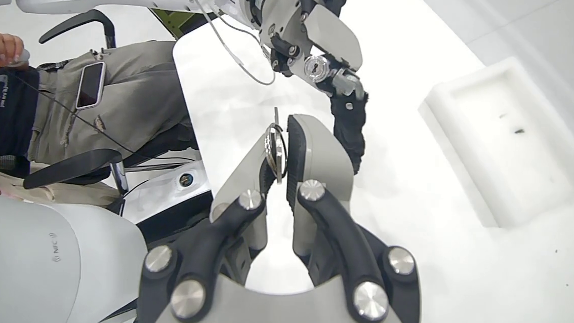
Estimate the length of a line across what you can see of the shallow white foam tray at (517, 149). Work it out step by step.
Physical size ≈ 25.3 cm
Opposite edges: (471, 74), (547, 210)
Apparent size = √((547 − 471)² + (210 − 74)²) = 156 px
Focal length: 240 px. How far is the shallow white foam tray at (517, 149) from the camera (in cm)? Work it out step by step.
Depth = focal length × physical size ÷ apparent size = 240 × 25.3 ÷ 156 = 38.9 cm
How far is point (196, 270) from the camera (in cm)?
6.0
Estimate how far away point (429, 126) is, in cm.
44.6
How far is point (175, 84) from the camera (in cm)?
72.4
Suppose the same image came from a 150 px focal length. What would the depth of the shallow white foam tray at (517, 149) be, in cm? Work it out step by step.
Depth = focal length × physical size ÷ apparent size = 150 × 25.3 ÷ 156 = 24.3 cm
